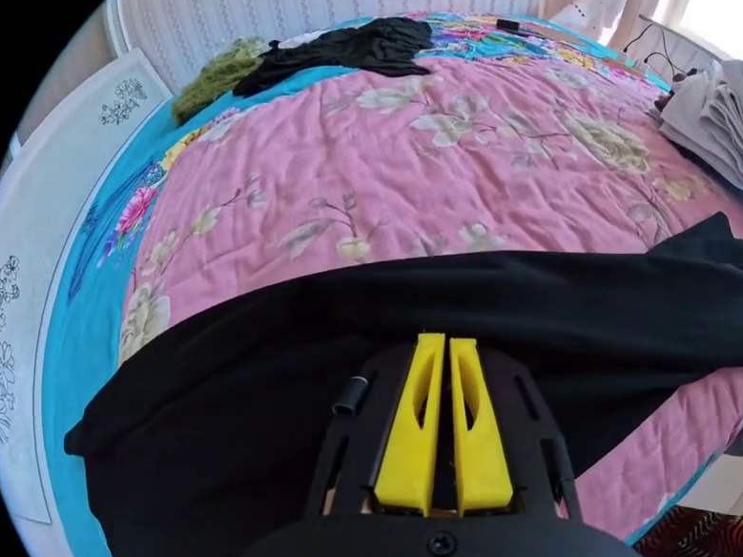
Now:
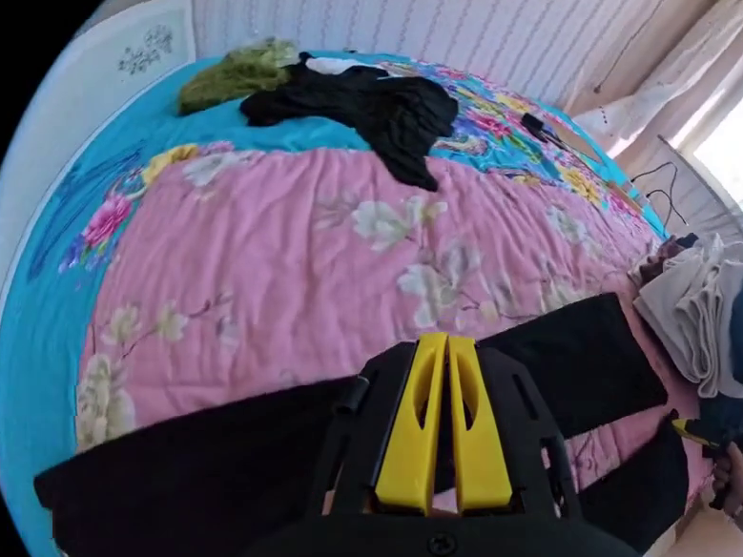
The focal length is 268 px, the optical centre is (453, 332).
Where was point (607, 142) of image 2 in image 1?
[592, 33]
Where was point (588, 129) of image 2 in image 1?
[568, 25]
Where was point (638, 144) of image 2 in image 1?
[623, 28]
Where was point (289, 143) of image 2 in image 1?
[287, 91]
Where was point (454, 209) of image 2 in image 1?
[449, 78]
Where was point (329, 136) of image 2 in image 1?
[320, 75]
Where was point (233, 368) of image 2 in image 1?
[264, 220]
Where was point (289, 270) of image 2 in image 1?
[309, 145]
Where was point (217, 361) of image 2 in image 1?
[250, 221]
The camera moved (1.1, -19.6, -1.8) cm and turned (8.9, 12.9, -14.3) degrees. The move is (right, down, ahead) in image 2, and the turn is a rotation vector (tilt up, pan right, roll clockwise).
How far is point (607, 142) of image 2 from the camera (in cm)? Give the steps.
Same point in image 1: (592, 33)
Lens distortion: too large to triangulate
Depth by eye ≈ 152.2 cm
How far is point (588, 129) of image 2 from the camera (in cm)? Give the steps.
Same point in image 1: (568, 25)
Lens distortion: too large to triangulate
Depth by eye ≈ 143.3 cm
